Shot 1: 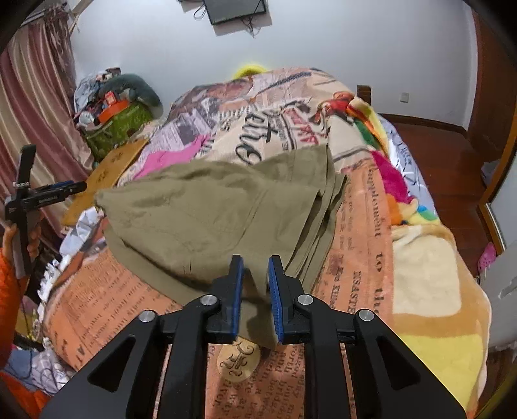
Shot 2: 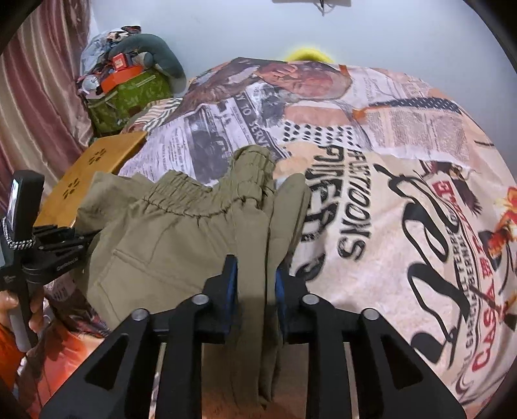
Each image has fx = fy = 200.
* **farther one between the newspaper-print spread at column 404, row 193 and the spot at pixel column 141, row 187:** the spot at pixel column 141, row 187
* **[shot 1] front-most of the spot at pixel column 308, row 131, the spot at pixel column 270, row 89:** the spot at pixel column 308, row 131
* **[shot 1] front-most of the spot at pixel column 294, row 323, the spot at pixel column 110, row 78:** the spot at pixel column 294, row 323
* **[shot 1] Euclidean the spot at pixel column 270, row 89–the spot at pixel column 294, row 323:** 0.71 meters
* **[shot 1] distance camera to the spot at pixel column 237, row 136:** 0.41 meters
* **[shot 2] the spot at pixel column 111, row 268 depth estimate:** 0.15 meters
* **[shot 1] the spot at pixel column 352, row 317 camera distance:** 0.07 meters
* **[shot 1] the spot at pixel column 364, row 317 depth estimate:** 0.06 meters
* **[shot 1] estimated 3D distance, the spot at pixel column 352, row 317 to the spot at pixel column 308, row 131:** 0.42 meters
